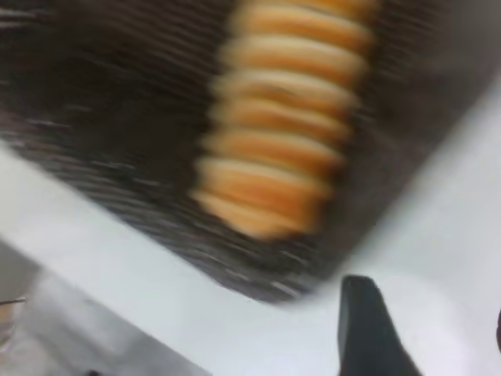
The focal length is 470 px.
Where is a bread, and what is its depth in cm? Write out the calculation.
Pixel: (291, 54)
Endpoints: (292, 71), (298, 37)
Apparent span = √((298 − 292)² + (71 − 37)²) = 35 px
Physical span ≈ 1.6 cm
Depth = focal length × physical span ÷ apparent span = 470 × 1.6 ÷ 35 = 21.5 cm
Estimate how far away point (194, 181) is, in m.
0.24
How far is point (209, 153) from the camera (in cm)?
23.9
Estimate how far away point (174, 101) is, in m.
0.30
